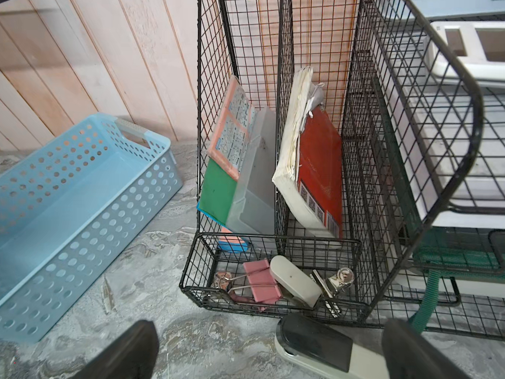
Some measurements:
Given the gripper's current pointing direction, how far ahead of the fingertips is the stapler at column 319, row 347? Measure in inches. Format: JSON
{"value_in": 3.0}
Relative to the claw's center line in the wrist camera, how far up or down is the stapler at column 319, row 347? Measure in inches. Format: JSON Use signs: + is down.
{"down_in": 4.9}
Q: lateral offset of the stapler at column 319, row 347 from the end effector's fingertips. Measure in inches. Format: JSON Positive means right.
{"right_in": 1.5}
